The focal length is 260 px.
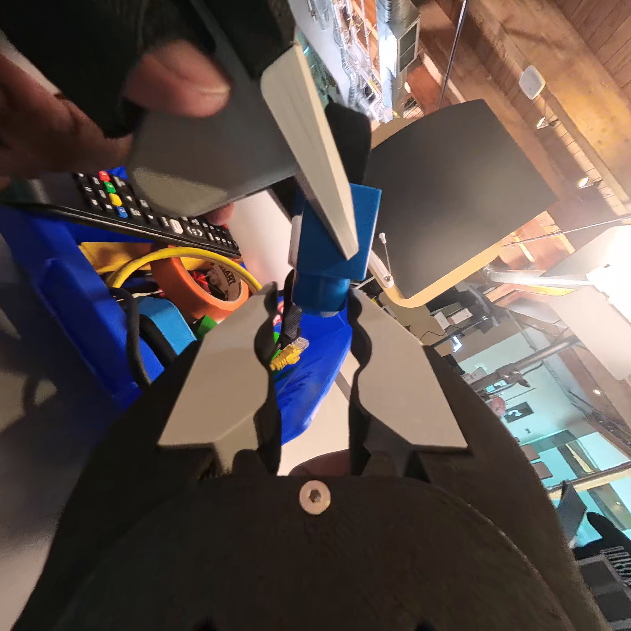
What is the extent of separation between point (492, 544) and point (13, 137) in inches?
5.92

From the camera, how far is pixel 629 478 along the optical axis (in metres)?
4.21

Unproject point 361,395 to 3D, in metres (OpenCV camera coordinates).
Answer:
(0.013, 0.023, 0.075)

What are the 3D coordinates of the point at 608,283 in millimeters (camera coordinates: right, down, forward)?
(522, -56, 471)

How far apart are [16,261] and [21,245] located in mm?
43

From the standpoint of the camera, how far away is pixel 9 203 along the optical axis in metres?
0.12

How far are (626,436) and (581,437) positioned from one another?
551mm

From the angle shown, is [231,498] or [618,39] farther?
[618,39]

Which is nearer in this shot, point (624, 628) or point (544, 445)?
point (624, 628)

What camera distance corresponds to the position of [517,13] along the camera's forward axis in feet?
8.07

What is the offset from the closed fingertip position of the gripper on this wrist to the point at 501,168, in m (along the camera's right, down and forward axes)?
(0.377, -0.281, 0.383)

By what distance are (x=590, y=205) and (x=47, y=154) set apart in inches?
195.62

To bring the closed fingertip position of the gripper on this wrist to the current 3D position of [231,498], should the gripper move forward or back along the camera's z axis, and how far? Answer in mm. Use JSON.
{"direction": "back", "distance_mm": 103}

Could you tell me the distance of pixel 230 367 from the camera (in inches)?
3.25

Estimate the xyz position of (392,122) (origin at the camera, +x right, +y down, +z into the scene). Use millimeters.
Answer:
(153, -384, 527)

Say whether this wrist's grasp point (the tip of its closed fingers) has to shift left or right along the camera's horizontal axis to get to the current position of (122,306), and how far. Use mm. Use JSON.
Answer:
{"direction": "left", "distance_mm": 106}

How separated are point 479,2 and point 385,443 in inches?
166.49

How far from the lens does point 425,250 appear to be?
503 mm

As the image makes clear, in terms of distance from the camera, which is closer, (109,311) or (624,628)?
(109,311)

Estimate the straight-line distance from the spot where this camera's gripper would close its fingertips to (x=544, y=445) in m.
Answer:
6.75

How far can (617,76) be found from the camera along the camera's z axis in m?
2.30

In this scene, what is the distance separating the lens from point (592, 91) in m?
2.39

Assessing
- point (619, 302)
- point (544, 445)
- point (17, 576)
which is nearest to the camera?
point (17, 576)

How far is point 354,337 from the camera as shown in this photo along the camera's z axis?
108mm

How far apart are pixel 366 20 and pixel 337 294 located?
21.639 feet

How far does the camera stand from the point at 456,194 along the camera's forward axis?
51.3 cm

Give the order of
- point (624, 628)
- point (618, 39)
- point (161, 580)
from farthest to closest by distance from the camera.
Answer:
point (618, 39)
point (624, 628)
point (161, 580)
